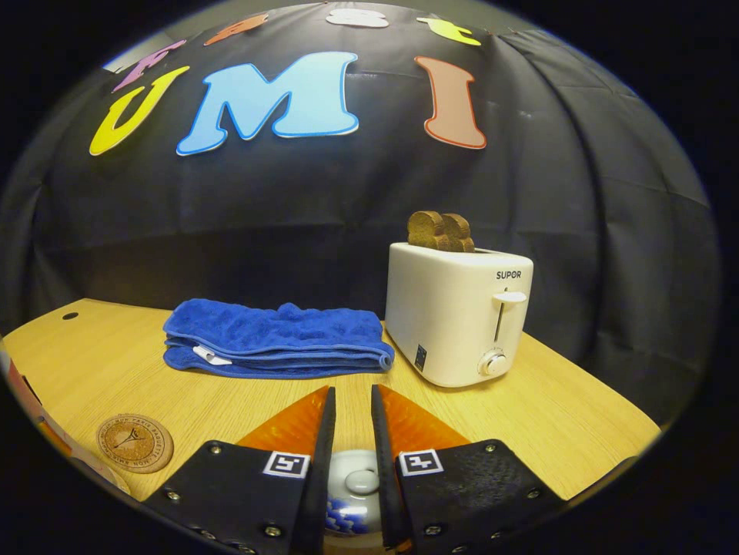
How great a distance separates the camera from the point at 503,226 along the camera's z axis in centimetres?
46.7

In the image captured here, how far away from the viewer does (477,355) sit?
0.228 m

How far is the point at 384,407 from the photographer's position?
10.8 centimetres

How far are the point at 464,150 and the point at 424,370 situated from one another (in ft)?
1.530

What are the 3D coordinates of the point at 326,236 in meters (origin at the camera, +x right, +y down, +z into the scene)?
(-0.072, -0.079, 0.403)

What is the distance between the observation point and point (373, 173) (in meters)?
0.393

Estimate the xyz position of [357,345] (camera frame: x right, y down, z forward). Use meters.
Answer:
(-0.013, 0.092, 0.284)

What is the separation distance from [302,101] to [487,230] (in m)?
0.460

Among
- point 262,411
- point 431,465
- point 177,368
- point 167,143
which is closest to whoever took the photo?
point 431,465

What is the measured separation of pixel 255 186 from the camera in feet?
1.165

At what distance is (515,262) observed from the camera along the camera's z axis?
0.719ft

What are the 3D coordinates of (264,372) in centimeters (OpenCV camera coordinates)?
(-11.9, 12.4, 24.6)

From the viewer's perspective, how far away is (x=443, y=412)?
0.663 feet

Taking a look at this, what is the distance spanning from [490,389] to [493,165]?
0.487 m

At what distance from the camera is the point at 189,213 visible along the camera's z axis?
13.46 inches

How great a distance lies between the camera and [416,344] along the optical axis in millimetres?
283

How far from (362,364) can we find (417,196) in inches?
13.13

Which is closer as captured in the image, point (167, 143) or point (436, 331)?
point (436, 331)

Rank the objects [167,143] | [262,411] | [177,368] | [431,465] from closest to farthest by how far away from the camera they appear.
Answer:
1. [431,465]
2. [262,411]
3. [177,368]
4. [167,143]

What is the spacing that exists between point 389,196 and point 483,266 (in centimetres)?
25.8

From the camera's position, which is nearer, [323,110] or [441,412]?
[441,412]

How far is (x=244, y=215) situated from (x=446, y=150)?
404 mm

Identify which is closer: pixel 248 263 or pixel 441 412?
pixel 441 412
